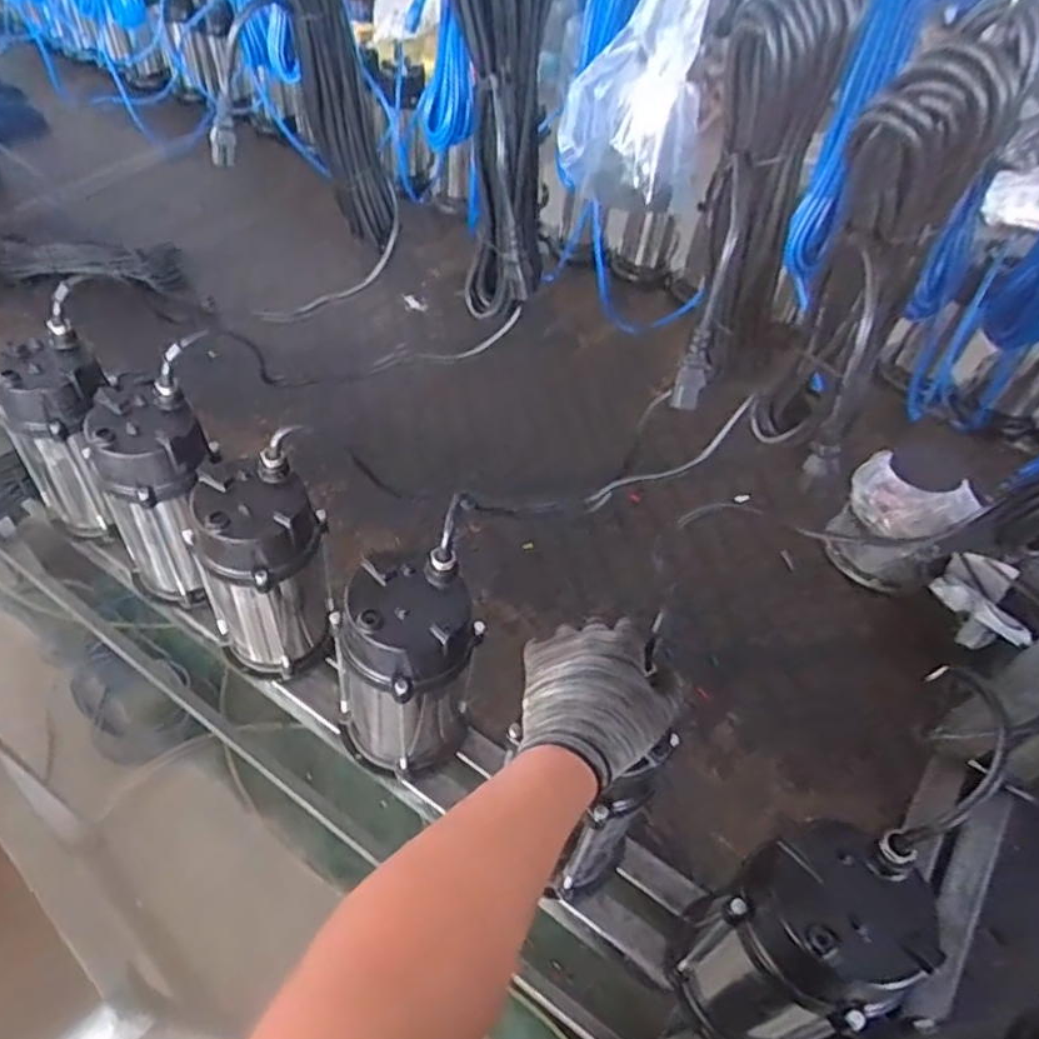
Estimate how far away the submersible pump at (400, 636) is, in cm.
73.0
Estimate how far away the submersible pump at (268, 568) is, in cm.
82.1
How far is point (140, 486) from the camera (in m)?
0.819
